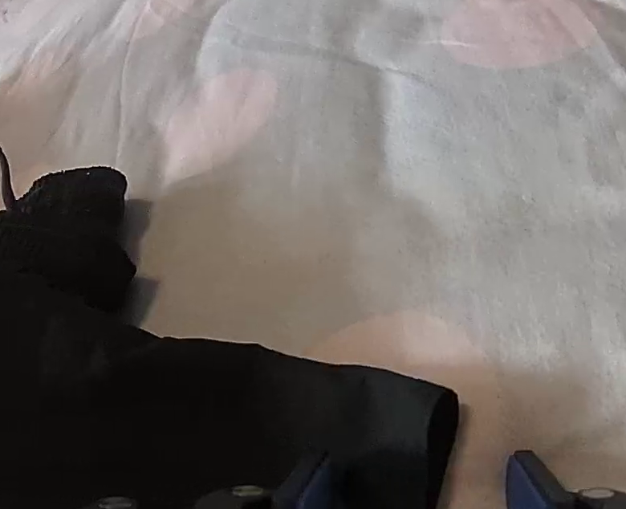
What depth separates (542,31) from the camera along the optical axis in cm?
22.6

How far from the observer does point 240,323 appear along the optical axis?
21.3 cm

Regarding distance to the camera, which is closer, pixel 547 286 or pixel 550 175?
pixel 547 286

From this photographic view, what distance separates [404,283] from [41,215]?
0.166 meters

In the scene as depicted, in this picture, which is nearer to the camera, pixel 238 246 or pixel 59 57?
pixel 238 246

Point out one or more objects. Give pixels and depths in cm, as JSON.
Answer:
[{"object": "garment", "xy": [56, 360], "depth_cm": 18.6}]

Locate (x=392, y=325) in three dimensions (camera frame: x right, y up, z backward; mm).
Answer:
(24, -22, -184)

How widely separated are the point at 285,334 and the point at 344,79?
12.4 centimetres

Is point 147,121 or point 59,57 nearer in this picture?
point 147,121

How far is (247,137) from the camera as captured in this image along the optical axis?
0.270m

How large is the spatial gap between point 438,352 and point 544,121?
0.305ft

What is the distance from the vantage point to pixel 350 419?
14.8 cm

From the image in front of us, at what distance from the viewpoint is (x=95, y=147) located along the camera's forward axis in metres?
0.334

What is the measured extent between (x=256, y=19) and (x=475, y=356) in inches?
9.86

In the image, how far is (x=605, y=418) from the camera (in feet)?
0.455

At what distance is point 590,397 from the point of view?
0.144 meters

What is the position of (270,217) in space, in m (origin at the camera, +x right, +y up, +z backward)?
(-0.017, 0.015, -0.234)

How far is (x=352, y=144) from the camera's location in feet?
0.774
